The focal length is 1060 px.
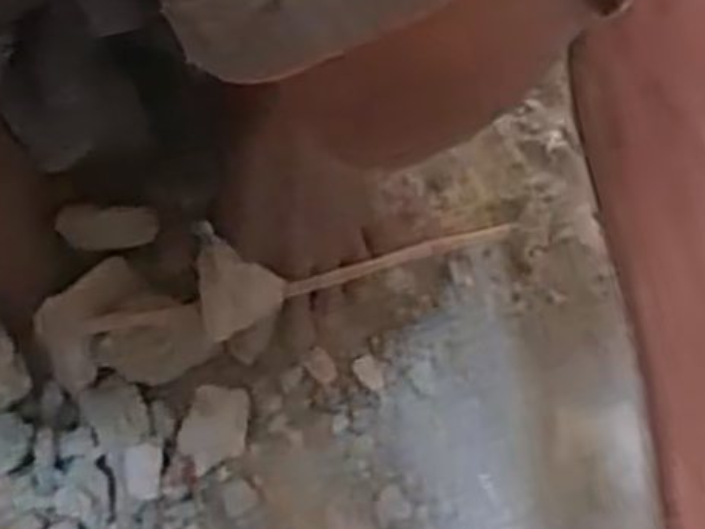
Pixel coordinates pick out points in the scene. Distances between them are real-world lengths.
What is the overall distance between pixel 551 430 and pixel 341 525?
0.397ft

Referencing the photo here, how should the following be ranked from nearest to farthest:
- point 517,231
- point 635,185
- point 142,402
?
point 635,185
point 142,402
point 517,231

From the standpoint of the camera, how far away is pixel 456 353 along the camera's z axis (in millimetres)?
578

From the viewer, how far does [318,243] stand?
0.576m

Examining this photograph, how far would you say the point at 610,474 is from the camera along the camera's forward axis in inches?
22.24

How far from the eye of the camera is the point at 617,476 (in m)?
0.565

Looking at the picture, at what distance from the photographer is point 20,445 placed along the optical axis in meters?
0.516

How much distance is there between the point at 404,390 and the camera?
1.866 ft

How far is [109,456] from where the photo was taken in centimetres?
52.4

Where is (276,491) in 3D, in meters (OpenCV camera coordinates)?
(-0.039, 0.114, 0.552)

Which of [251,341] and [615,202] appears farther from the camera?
[251,341]

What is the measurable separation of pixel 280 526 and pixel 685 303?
0.932 ft

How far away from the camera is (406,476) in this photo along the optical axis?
55.4cm

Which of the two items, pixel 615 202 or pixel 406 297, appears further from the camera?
pixel 406 297

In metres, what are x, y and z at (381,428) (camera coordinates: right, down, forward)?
(0.015, 0.084, 0.562)

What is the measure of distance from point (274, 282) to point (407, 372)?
89 mm

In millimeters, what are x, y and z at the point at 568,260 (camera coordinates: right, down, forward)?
(121, -3, 596)

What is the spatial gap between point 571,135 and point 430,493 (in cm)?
22.5

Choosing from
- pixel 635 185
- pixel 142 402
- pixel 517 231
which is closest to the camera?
pixel 635 185

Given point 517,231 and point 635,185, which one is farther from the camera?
point 517,231

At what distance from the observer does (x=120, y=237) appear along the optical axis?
58.3 centimetres

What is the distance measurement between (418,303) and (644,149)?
25.9cm

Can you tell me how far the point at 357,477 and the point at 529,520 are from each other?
91mm
